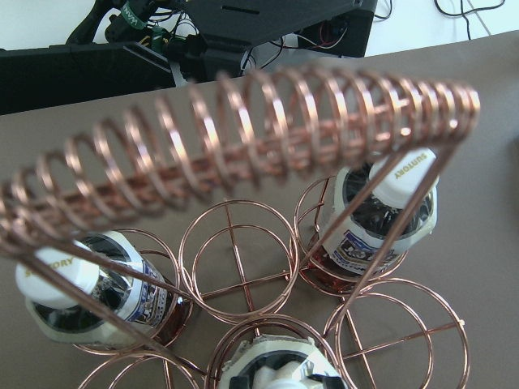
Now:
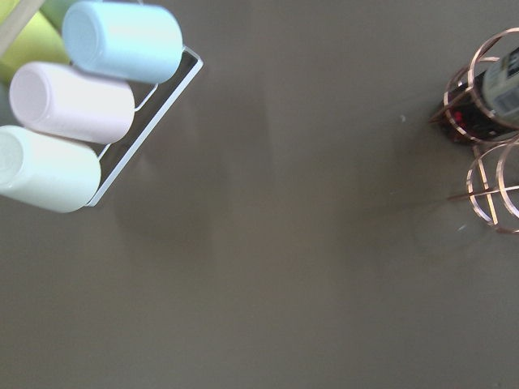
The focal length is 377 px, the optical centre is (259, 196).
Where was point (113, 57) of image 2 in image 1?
out of view
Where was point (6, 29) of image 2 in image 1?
out of view
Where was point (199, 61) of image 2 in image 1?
out of view
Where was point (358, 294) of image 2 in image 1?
out of view
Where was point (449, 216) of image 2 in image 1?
out of view
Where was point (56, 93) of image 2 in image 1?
out of view
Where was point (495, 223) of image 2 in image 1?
out of view
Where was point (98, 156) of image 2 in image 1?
out of view
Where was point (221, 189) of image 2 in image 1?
out of view
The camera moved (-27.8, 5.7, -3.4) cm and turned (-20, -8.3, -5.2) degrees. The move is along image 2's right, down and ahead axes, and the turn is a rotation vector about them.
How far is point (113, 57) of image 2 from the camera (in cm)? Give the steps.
Match in image 1: out of view, so can't triangulate
Depth by eye: about 32.0 cm
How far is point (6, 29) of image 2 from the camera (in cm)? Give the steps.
Match in image 1: out of view, so can't triangulate
Depth by eye: about 30.9 cm
